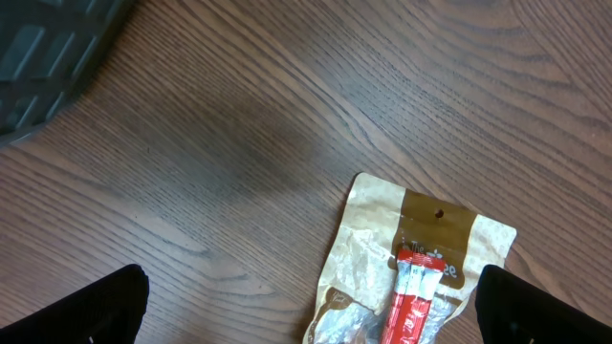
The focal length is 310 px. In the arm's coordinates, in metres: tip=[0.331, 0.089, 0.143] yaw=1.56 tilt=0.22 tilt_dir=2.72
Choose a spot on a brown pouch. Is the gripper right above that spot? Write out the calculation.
Brown pouch: at (396, 219)
Spot straight below the gripper: (288, 168)
Offset right in the image ≈ 0.086 m
Offset up in the image ≈ -0.041 m
Image right, in the arm's axes = (cos(yaw), sin(yaw)) = (cos(1.56), sin(1.56)) = (0.011, 1.000)
Image up, in the arm's axes = (-sin(yaw), cos(yaw)) = (-1.000, 0.011)
Move = offset right × image right + offset up × image up = 0.086 × (0.011, 1.000) + (-0.041) × (-1.000, 0.011) = (0.042, 0.086) m
New position = tip + move = (0.331, 0.089) + (0.042, 0.086) = (0.373, 0.175) m
Distance to move = √(0.042² + 0.086²) = 0.096 m
Lined up (within 0.02 m)? 0.096 ≥ 0.02, so no
